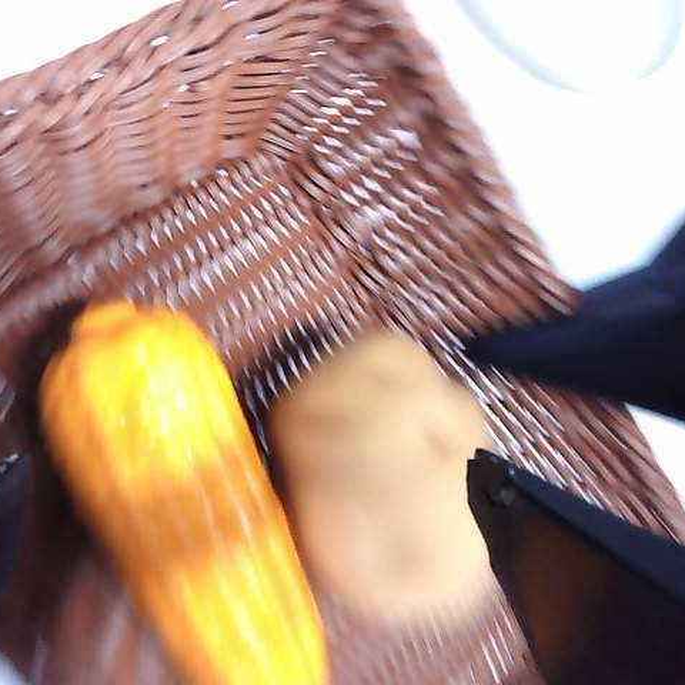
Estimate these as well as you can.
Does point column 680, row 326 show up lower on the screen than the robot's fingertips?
no
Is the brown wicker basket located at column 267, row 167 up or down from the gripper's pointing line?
up
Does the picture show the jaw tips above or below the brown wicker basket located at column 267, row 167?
below
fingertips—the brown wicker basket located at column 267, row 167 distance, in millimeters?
148mm
